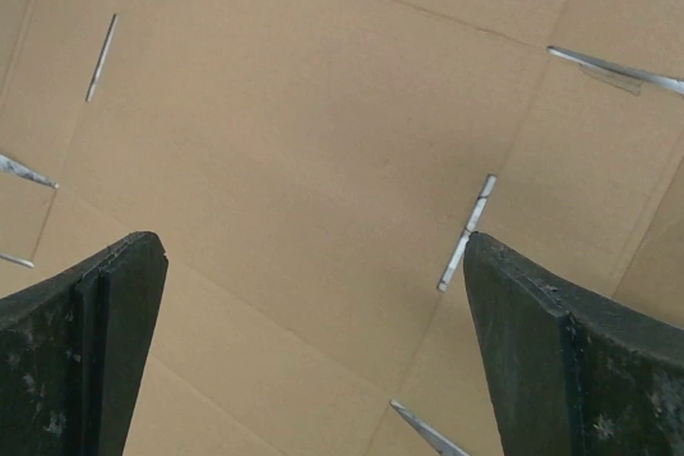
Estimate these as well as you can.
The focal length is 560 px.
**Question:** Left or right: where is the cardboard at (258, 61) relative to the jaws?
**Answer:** Left

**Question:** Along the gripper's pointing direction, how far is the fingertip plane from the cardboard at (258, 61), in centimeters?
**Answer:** 16.8 cm

